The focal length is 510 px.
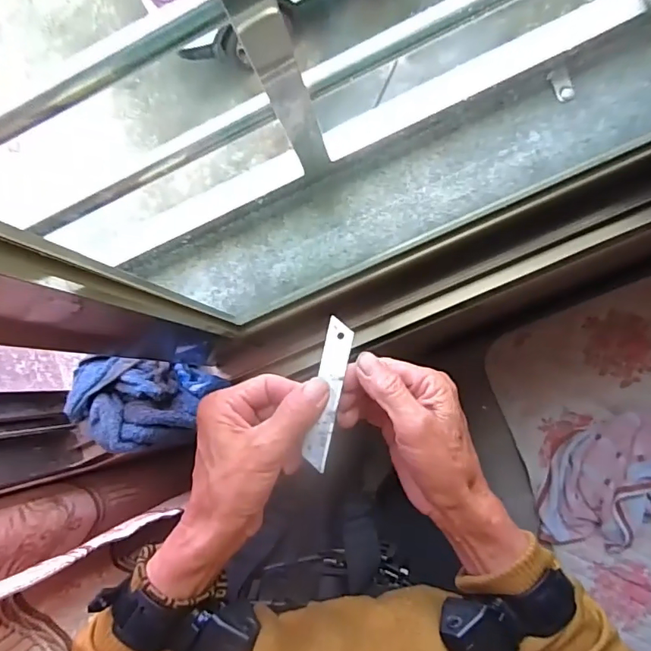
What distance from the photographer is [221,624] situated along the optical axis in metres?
0.306

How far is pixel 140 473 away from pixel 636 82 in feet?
2.365

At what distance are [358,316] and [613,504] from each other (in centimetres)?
64.8

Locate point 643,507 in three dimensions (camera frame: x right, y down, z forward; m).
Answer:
(0.552, 0.317, 0.840)

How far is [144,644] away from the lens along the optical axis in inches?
11.91

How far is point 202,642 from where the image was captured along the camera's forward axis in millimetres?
308

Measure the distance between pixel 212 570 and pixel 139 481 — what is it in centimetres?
37.1

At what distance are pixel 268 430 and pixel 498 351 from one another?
29.15 inches

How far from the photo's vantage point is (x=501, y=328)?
1.044 m

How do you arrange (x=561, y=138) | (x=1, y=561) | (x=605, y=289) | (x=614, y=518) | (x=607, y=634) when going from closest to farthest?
(x=607, y=634) < (x=1, y=561) < (x=561, y=138) < (x=614, y=518) < (x=605, y=289)

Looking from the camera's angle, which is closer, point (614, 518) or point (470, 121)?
point (470, 121)

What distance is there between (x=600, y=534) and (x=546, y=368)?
1.034 ft

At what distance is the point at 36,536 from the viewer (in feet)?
1.562

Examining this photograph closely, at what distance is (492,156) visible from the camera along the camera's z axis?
0.562 m

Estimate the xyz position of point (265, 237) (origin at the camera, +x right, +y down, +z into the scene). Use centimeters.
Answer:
(-6.9, -9.6, 60.2)

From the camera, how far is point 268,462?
31.2 centimetres

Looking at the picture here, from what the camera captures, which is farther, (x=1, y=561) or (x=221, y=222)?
(x=221, y=222)

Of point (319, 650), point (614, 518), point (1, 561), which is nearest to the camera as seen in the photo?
point (319, 650)

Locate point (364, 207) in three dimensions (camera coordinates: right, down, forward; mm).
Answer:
(43, -125, 581)

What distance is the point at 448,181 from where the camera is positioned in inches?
22.30

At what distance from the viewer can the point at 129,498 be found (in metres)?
0.632

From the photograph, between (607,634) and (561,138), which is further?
(561,138)

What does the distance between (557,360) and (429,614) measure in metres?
0.699
